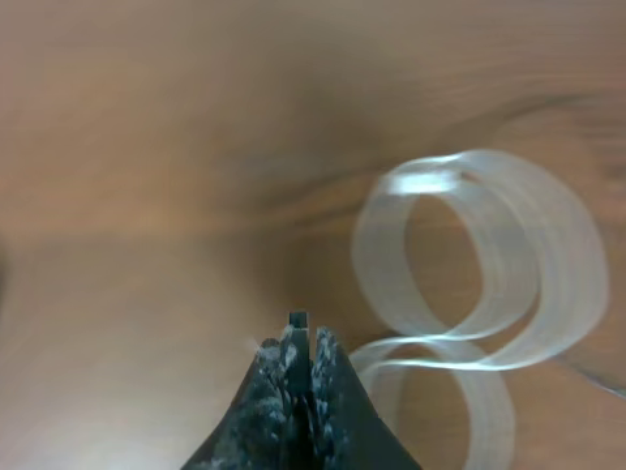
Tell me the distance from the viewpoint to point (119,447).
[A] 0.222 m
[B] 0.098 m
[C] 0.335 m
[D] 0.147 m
A
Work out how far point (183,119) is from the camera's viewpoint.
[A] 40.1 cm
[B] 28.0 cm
B
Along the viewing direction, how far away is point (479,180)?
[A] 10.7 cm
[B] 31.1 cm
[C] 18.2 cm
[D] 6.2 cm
B
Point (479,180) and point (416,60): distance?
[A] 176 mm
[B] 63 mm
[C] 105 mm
C
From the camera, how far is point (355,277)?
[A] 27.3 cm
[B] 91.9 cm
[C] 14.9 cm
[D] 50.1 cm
A
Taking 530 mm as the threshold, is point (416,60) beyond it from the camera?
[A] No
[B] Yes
A
